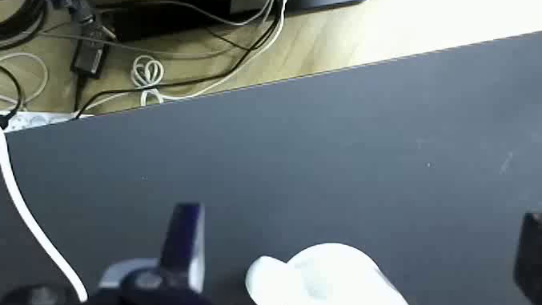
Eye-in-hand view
### I want to know how far the spot at column 362, row 105 is from the camera. Use centimeters. Round it.
Roughly 68 centimeters from the viewpoint.

### Would you say the spot at column 232, row 204 sits under 130 centimeters away from the camera?
yes

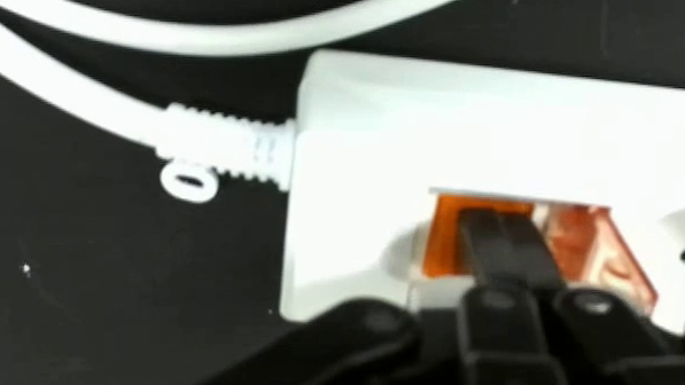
### I want to know how far the spot at column 495, row 291 is from the camera. Use centimeters. Round it.
Roughly 13 centimeters from the viewpoint.

### Would you say the spot at column 557, row 89 sits under 23 centimeters away from the camera?
yes

